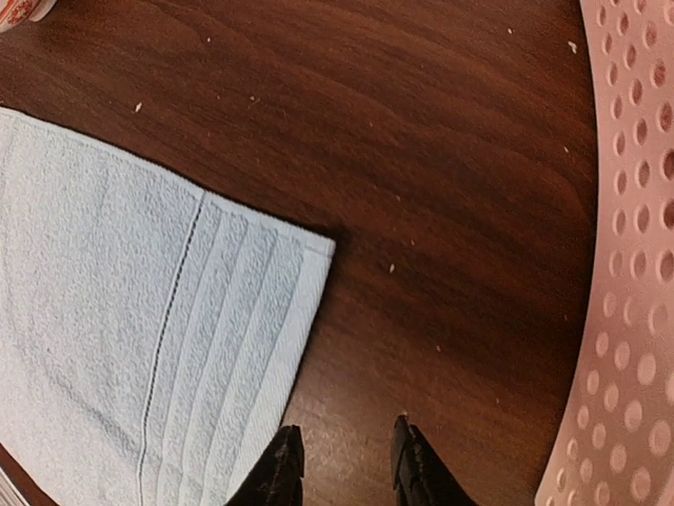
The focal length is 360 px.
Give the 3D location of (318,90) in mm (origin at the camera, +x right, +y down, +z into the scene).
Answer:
(-10, -70, 146)

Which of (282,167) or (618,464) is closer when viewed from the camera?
(618,464)

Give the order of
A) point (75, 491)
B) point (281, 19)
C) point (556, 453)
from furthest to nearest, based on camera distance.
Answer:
point (75, 491), point (281, 19), point (556, 453)

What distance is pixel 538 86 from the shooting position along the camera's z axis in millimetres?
129

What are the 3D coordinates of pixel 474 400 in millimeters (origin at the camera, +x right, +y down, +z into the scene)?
(56, 63, 135)

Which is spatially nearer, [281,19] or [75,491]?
[281,19]

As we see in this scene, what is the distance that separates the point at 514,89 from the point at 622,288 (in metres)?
0.092

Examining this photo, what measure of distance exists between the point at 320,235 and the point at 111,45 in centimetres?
19.1

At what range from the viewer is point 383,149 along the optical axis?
5.56 inches

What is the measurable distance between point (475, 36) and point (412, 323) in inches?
5.09

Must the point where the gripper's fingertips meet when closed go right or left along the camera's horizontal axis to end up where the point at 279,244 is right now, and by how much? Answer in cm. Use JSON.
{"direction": "left", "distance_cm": 2.8}

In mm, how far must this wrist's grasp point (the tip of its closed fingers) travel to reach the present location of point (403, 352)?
55

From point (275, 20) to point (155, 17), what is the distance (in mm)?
87

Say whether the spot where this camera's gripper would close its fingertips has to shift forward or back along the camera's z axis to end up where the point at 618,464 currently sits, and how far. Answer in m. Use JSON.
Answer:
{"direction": "back", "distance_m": 0.021}

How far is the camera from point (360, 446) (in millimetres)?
143

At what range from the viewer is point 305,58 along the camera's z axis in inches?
5.79

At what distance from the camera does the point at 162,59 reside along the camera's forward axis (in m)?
0.162

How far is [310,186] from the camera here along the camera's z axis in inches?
5.78

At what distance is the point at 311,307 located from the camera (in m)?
0.145

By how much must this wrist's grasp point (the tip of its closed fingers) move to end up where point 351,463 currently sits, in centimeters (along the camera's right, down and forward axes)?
(0.3, 4.3, 5.2)

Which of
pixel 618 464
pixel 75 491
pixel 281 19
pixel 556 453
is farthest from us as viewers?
pixel 75 491

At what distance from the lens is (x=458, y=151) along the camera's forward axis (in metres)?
0.136

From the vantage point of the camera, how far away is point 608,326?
102mm

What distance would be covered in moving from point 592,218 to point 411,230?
80 millimetres

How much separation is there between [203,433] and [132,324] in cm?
6.8

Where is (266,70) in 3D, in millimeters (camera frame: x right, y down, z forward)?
(-35, -85, 150)
